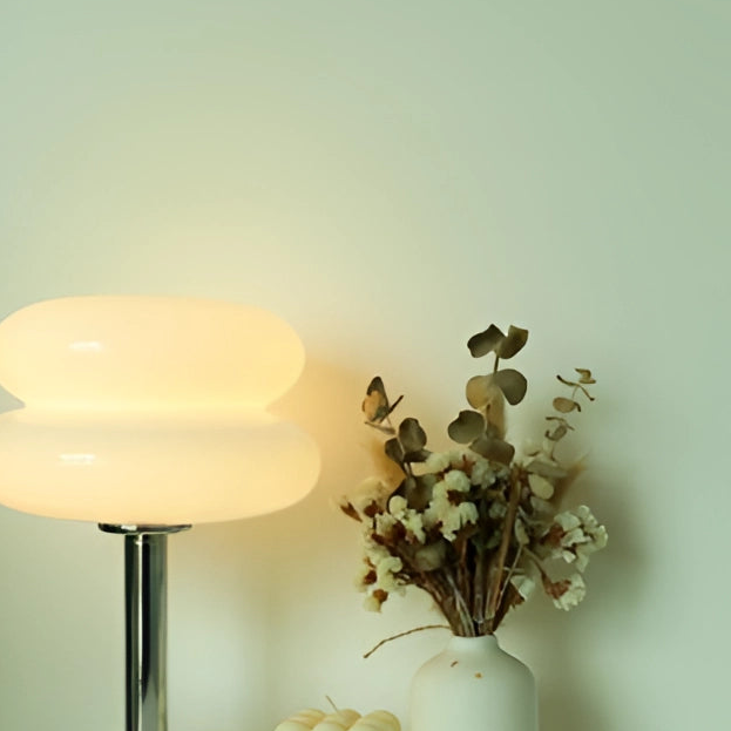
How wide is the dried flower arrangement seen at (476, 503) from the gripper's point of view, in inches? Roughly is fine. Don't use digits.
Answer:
Five inches
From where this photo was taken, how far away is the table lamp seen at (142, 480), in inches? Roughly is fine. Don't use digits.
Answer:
Forty inches
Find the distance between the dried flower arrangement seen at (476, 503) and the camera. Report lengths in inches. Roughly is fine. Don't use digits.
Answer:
Forty inches
